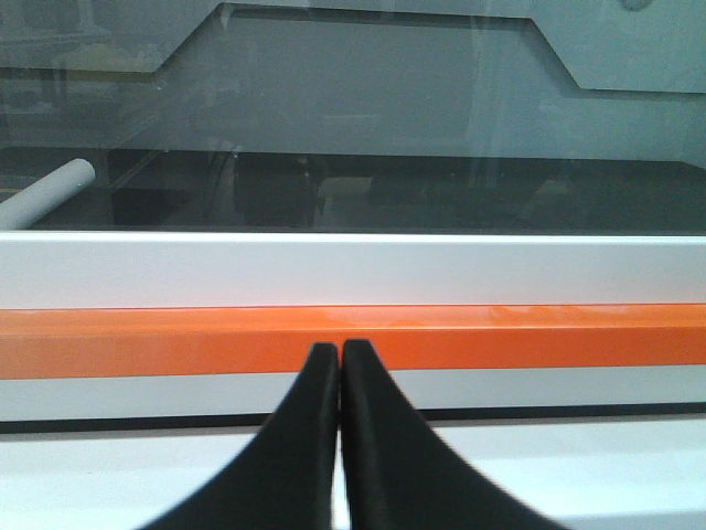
Question: Which object lies further away from the lens, point [353, 335] or point [42, 144]?
Answer: point [42, 144]

Question: From where this photo was taken, how far away is point [565, 145] in millimeters?
Answer: 1013 millimeters

Question: What's the distance to point [18, 246] from the camera position in millimeters?
Answer: 243 millimeters

